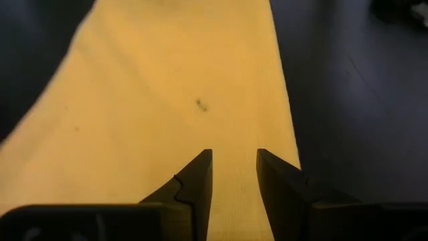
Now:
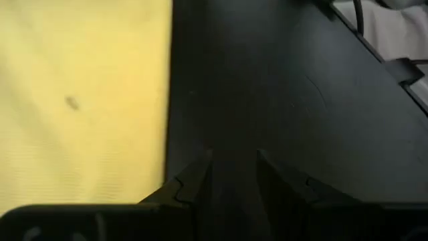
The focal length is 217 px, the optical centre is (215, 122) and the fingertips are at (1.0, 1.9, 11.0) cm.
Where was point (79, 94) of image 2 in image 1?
[206, 96]
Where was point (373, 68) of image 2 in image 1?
out of view
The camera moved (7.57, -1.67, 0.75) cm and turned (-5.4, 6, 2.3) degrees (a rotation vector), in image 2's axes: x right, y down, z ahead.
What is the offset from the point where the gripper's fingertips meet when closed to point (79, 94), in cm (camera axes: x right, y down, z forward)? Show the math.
Match in image 1: (206, 96)
Lens distortion: small
With the camera's turn undone = (206, 96) rotated by (5.4, -6, -2.3) degrees = (181, 75)
Parallax in x = 181 - 79 = 102 px
Pixels from centre = 181 - 215 = -34 px
Depth = (focal length * move right - pixels from centre * move ahead) / parallax = (217 * 7.57 - (-34) * 0.75) / 102 = (1642.69 - (-25.5)) / 102 = 1668.19 / 102 = 16.4 cm
Right of the camera = (x - centre x) * depth / focal length = (79 - 215) * 16.4 / 217 = -10.3 cm
Down from the camera = (y - centre y) * depth / focal length = (94 - 122) * 16.4 / 217 = -2.1 cm
From the fingertips = (right, down, depth) - fingertips = (-10.3, -2.1, 16.4) - (1.0, 1.9, 11.0) = (-11.3, -4.0, 5.4) cm
Is that point where the fingertips would close? no
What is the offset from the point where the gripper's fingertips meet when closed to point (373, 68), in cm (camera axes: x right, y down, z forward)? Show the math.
Match in image 1: out of view, so can't triangulate
Estimated depth ≈ 21.9 cm
Right of the camera ≈ 16.1 cm
Down from the camera ≈ -5.6 cm
From the fingertips = (right, down, depth) - fingertips = (16.1, -5.6, 21.9) - (1.0, 1.9, 11.0) = (15.1, -7.5, 10.9) cm
Is that point where the fingertips would close? no
